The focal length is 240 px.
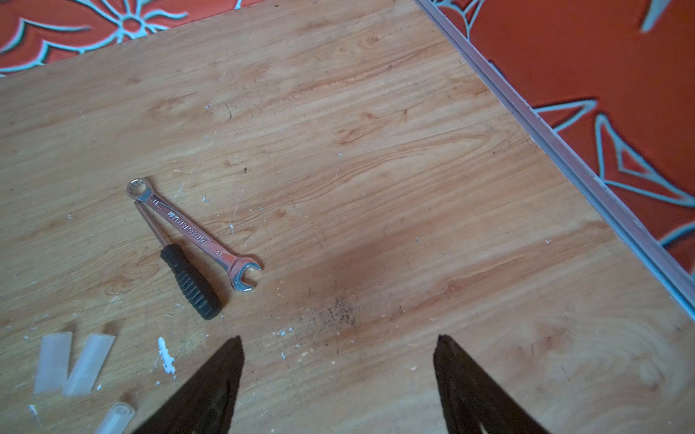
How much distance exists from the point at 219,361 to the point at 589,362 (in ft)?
0.782

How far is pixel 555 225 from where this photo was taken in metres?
0.211

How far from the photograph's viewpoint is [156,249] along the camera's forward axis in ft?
0.732

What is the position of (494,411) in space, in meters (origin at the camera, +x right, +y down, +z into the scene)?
(0.039, 0.047, 0.060)

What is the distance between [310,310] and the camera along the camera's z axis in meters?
0.194

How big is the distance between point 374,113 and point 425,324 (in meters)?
0.205

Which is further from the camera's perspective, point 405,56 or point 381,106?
point 405,56

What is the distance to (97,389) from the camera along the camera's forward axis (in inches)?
7.12

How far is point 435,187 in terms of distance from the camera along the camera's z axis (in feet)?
0.760

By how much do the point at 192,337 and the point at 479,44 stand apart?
493mm

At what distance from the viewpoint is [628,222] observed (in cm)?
23.2

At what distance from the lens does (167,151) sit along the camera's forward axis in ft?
0.882

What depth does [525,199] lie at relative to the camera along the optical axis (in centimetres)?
22.2

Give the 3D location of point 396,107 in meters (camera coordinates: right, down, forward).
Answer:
(0.064, -0.108, 0.274)

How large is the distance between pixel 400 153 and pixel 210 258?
0.666 feet

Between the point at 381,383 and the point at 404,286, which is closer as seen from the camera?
the point at 381,383

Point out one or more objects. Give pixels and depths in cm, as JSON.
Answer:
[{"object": "screwdriver", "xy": [190, 279], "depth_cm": 19.0}, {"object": "wrench", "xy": [196, 232], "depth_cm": 22.3}]

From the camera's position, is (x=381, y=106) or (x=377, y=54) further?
(x=377, y=54)
